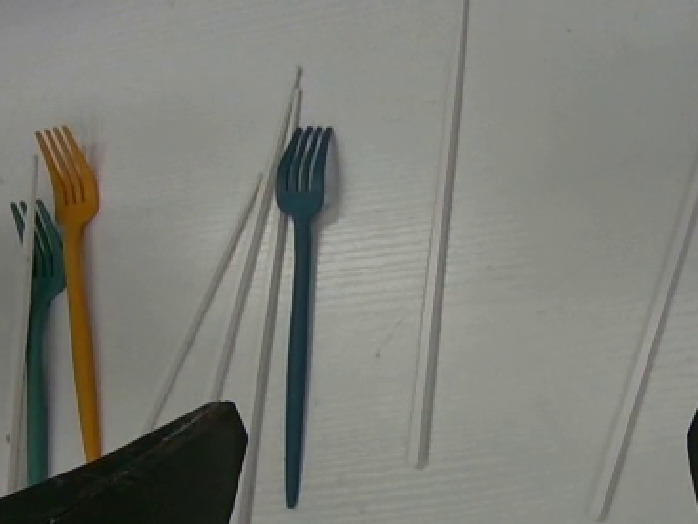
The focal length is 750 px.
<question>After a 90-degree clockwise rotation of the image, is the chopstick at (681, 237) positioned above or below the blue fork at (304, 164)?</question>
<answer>below</answer>
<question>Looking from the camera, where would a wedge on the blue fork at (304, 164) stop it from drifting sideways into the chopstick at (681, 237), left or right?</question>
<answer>right</answer>
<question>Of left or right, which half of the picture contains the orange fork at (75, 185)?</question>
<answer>left</answer>
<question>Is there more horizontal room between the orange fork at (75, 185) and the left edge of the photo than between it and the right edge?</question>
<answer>no</answer>
